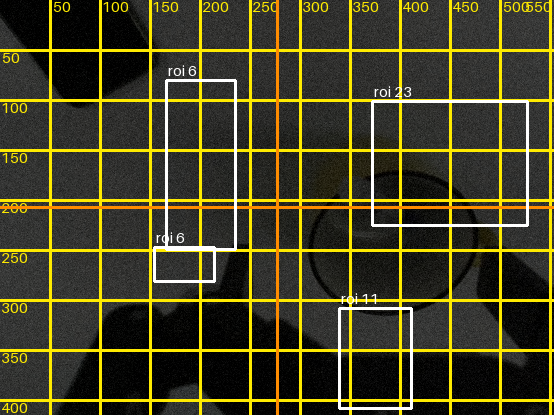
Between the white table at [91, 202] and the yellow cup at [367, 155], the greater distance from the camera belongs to the white table.
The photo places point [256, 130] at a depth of 30.3 cm.
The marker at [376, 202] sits 21.5 cm from the camera.
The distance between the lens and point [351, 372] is 7.9 cm.
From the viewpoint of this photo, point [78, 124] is 30.6 cm away.
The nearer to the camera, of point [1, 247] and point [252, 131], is point [252, 131].
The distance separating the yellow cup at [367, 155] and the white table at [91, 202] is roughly 21.6 cm.
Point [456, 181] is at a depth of 31.4 cm.
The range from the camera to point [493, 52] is 27.4 cm.
